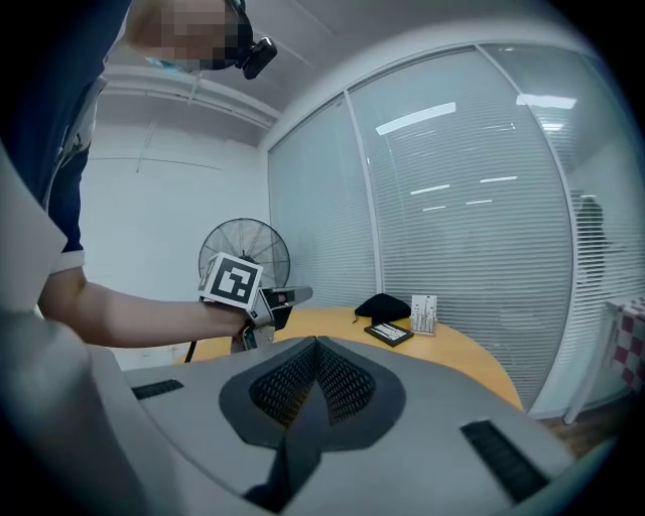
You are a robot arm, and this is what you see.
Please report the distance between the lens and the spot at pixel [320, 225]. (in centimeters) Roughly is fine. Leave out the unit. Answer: 101
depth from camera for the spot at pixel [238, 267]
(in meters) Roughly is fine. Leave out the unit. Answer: 0.19
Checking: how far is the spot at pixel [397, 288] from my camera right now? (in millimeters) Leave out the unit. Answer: 721
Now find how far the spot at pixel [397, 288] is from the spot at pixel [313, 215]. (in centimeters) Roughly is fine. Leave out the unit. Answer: 71
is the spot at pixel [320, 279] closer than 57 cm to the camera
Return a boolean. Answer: False
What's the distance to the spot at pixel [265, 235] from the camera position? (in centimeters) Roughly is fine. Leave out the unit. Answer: 110
